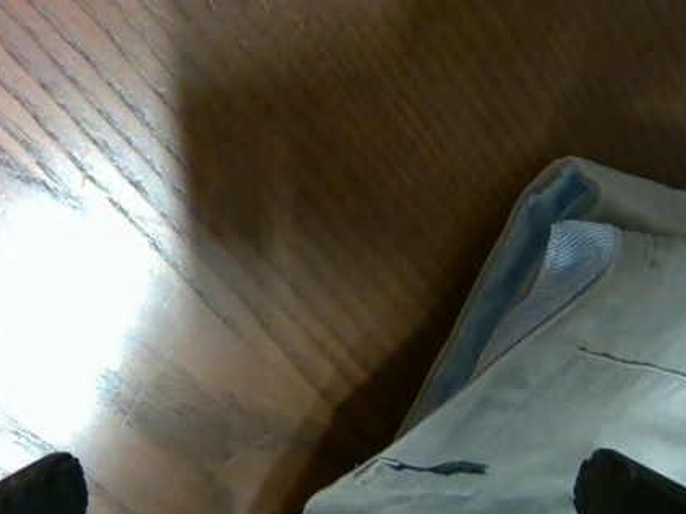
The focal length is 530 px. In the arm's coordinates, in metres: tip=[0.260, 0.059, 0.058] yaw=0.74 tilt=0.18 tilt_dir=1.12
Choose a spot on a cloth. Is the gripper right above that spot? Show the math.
Cloth: at (677, 367)
Where the gripper would land: (291, 312)
Offset right in the image: about 0.143 m
Offset up in the image: about -0.030 m
Image right, in the arm's axes = (cos(yaw), sin(yaw)) = (cos(0.74), sin(0.74)) = (0.738, 0.674)
Image up, in the arm's axes = (-sin(yaw), cos(yaw)) = (-0.674, 0.738)
Move = offset right * image right + offset up * image up = 0.143 * (0.738, 0.674) + (-0.030) * (-0.674, 0.738) = (0.126, 0.074) m
Target = tip + move = (0.260, 0.059) + (0.126, 0.074) = (0.386, 0.133) m
Distance to move = sqrt(0.126^2 + 0.074^2) = 0.146 m
Lined up (within 0.02 m)? 0.146 >= 0.02, so no
